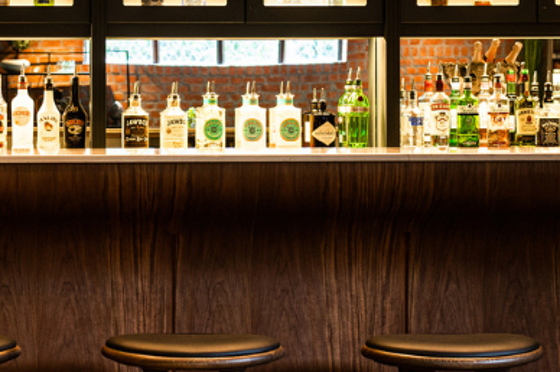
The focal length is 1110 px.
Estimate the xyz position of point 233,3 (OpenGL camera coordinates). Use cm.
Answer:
(-18, 68, -419)

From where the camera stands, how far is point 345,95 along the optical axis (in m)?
4.46

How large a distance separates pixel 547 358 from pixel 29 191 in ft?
4.44

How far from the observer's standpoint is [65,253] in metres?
2.69

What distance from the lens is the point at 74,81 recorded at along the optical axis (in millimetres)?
4105

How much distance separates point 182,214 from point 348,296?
1.55ft

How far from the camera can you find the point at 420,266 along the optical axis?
111 inches

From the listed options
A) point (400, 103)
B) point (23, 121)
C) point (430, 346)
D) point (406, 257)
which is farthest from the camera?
point (400, 103)

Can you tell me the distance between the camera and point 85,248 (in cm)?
270

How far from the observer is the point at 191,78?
464 centimetres

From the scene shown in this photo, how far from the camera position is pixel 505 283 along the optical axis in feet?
9.32

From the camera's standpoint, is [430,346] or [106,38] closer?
[430,346]

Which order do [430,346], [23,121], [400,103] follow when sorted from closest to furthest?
[430,346] < [23,121] < [400,103]

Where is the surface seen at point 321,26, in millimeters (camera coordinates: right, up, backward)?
(148, 590, -4224)

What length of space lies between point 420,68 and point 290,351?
2.06 meters

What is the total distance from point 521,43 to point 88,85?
5.62ft

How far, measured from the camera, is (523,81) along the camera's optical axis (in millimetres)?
4540

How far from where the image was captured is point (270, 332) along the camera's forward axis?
2.76 m

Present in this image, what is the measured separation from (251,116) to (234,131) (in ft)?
1.11

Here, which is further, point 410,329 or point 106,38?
point 106,38

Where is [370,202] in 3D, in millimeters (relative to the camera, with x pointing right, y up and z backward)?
(211, -41, -2674)

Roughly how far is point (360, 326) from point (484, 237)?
0.38m

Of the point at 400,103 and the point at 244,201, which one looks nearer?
the point at 244,201
